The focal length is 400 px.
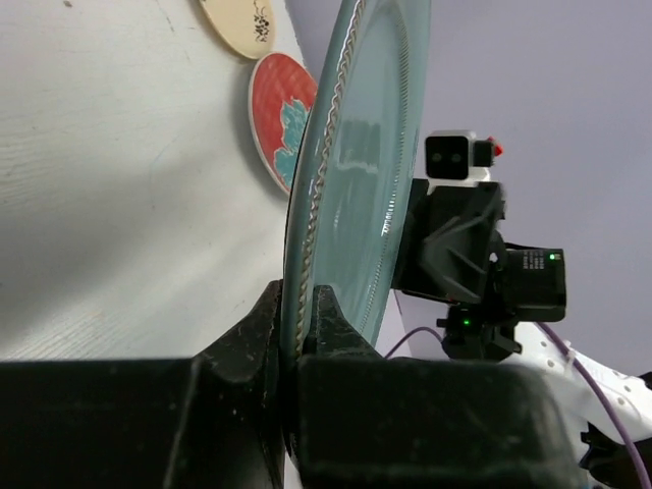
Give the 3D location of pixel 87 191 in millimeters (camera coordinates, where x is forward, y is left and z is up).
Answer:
(330, 193, 48)

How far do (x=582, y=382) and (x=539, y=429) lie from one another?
0.490 meters

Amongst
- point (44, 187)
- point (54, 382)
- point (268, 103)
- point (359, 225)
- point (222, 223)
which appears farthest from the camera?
point (268, 103)

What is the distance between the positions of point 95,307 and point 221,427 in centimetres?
32.4

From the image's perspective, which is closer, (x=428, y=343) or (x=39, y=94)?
(x=39, y=94)

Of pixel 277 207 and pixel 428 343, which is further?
pixel 428 343

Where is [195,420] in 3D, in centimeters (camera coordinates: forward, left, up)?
(4.2, 1.3, -1.8)

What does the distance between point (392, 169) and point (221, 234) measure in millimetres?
266

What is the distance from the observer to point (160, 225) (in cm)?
38.8

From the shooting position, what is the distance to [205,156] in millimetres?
448

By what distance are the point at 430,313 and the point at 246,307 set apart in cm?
51.4

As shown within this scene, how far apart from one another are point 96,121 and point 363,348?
35.3 cm

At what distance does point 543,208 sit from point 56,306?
27.37 inches

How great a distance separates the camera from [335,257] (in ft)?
0.603

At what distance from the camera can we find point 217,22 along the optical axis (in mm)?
477

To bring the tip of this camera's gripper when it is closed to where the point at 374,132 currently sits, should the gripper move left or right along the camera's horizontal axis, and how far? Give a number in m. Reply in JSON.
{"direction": "right", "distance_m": 0.034}

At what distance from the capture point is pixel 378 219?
0.248m

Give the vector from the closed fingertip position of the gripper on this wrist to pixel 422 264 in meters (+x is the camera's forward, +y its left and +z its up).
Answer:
(0.107, -0.072, 0.006)

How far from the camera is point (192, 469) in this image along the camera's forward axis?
0.043 m

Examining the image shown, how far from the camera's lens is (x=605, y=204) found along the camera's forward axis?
62.8 cm

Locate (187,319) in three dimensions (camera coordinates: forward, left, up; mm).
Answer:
(405, 132, -72)

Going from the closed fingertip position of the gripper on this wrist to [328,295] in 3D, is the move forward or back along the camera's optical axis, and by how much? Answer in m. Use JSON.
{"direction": "back", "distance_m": 0.023}

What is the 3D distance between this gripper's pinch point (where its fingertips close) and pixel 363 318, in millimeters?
106

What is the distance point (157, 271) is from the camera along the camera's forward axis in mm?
380

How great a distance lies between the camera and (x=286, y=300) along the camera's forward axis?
3.84 inches

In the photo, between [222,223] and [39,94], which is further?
[222,223]

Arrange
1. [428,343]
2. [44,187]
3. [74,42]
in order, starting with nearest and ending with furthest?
[44,187] → [74,42] → [428,343]
